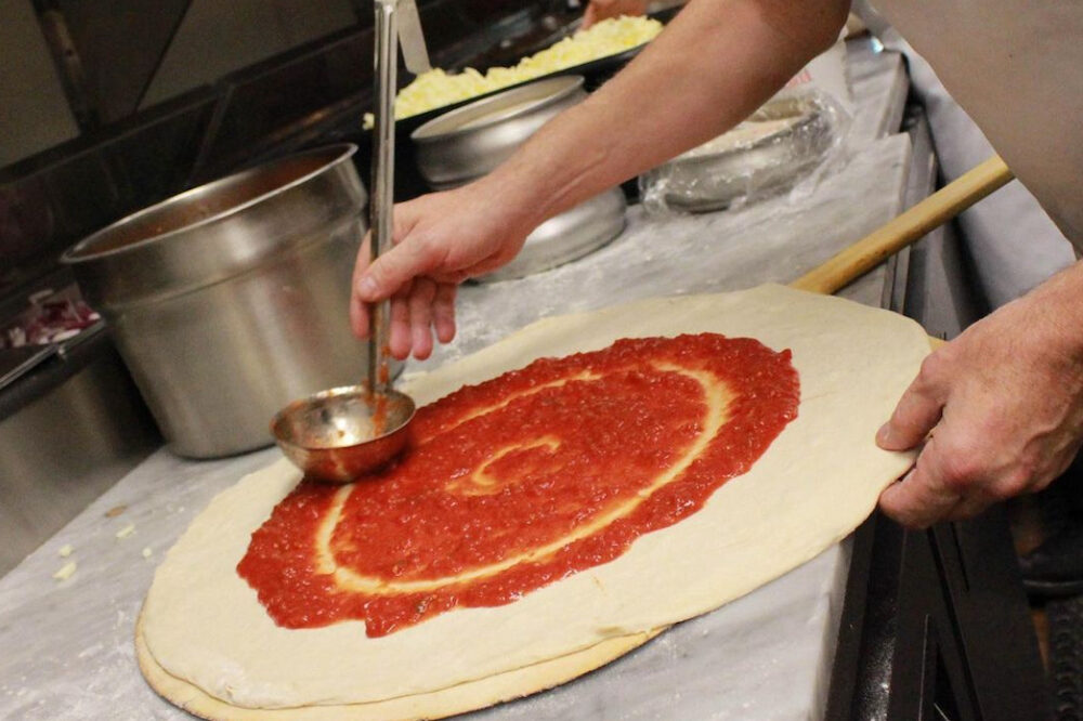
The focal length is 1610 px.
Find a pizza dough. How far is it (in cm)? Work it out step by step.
Position in the image: (590, 600)
Opposite edges: (168, 676), (926, 351)
Size in pixels = sqrt((926 - 168)^2 + (676 - 351)^2) = 825 px
Real size: about 44.8 cm
Depth = focal length * real size / size in pixels = 1610 * 44.8 / 825 = 87.4 cm
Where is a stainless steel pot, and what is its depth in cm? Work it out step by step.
Position in the image: (234, 297)
Opposite edges: (149, 407), (353, 147)
Size in pixels = sqrt((353 - 149)^2 + (407 - 147)^2) = 330 px
Real size: about 22.1 cm
Depth = focal length * real size / size in pixels = 1610 * 22.1 / 330 = 107.8 cm
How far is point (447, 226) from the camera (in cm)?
104.7
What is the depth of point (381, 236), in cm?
102.9
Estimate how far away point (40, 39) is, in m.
1.243
